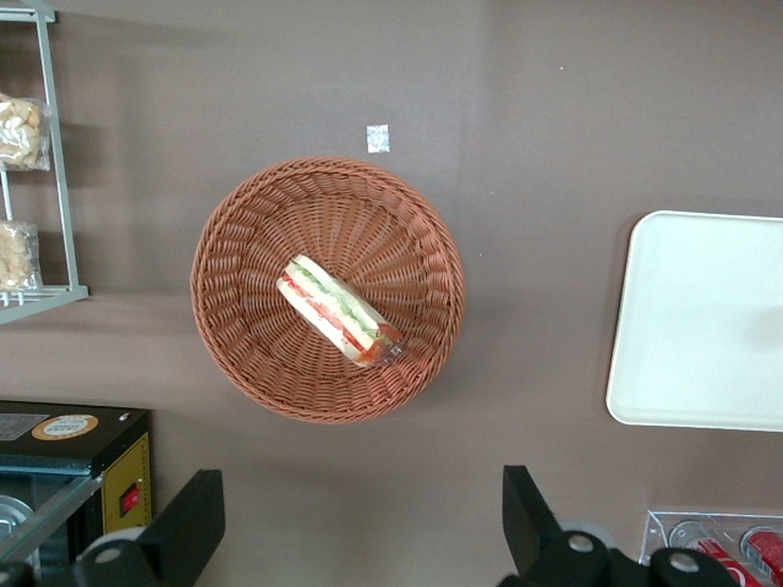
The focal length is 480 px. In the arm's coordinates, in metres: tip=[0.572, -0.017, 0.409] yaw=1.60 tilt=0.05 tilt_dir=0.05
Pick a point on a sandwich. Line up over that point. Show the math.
Sandwich: at (319, 296)
Where the gripper would land: (382, 273)
Error right in the image ~ -0.063 m
Error up in the image ~ -0.013 m
Image right, in the arm's axes = (cos(yaw), sin(yaw)) = (cos(1.60), sin(1.60)) = (-0.029, 1.000)
Image up, in the arm's axes = (-sin(yaw), cos(yaw)) = (-1.000, -0.029)
Move = error right * image right + error up * image up = -0.063 * (-0.029, 1.000) + (-0.013) * (-1.000, -0.029) = (0.015, -0.063) m
Goal = tip + move = (0.572, -0.017) + (0.015, -0.063) = (0.587, -0.080) m
Length of the move = sqrt(0.015**2 + (-0.063)**2) = 0.065 m
Already lined up (within 0.02 m)? 0.065 >= 0.02, so no
